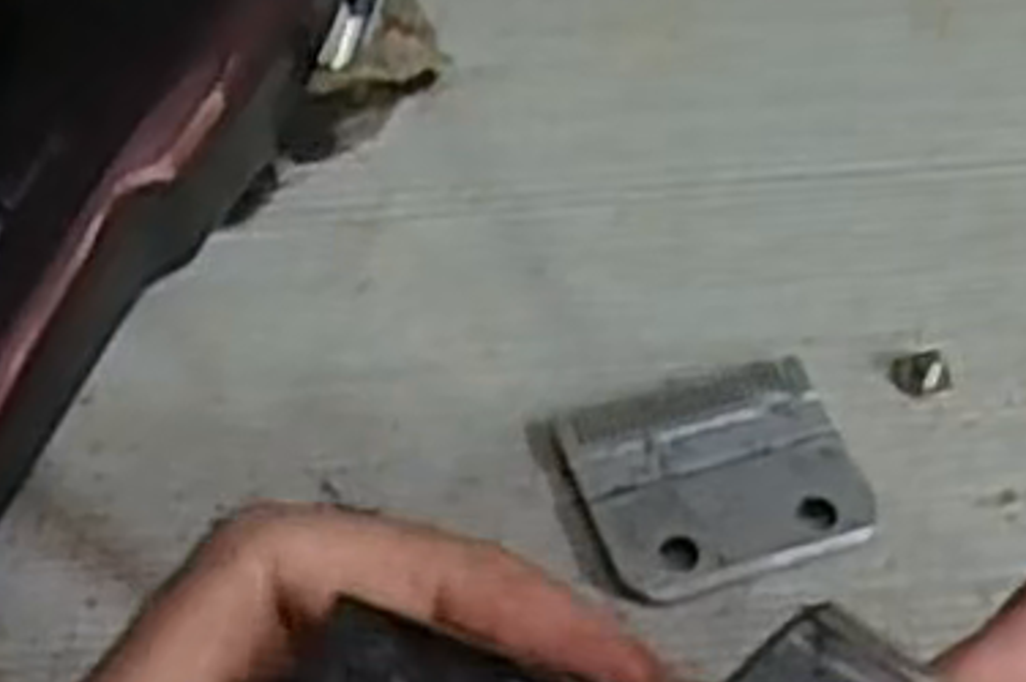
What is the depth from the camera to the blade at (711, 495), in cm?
32.8
